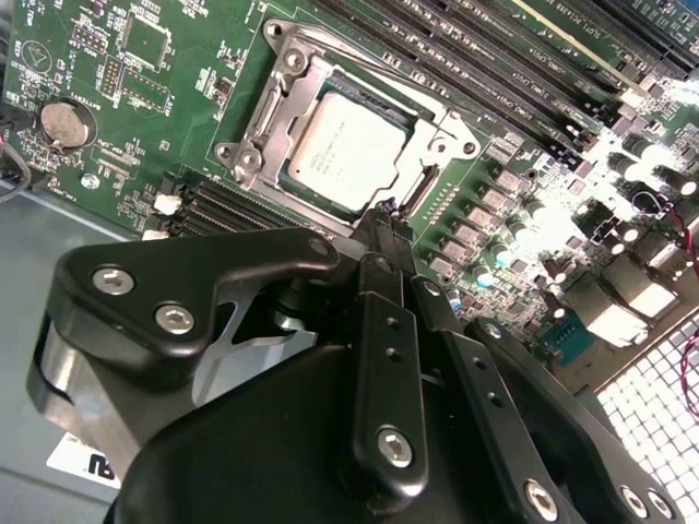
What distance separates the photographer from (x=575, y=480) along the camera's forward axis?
85 millimetres

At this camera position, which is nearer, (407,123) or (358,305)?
(358,305)

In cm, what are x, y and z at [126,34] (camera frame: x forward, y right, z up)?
(17.4, -9.0, 9.2)

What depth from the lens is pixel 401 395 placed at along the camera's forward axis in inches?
2.90

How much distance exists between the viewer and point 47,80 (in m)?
0.18

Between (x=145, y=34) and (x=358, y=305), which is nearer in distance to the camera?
(x=358, y=305)

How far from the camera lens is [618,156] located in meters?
0.19

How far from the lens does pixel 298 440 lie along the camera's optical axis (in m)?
0.07

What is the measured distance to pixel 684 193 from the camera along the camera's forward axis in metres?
0.18

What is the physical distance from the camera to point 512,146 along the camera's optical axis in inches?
7.46

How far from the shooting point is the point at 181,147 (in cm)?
19.7

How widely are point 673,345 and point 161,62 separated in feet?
0.83

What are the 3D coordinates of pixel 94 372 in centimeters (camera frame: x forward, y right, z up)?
(6.8, -4.0, -1.8)

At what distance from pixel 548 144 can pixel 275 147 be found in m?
0.12

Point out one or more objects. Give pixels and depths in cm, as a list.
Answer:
- cpu cover (275, 109): 18.0 cm

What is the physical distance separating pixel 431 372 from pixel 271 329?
0.04 meters

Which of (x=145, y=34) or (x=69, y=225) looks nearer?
(x=145, y=34)

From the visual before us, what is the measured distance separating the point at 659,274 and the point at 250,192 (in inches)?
7.62
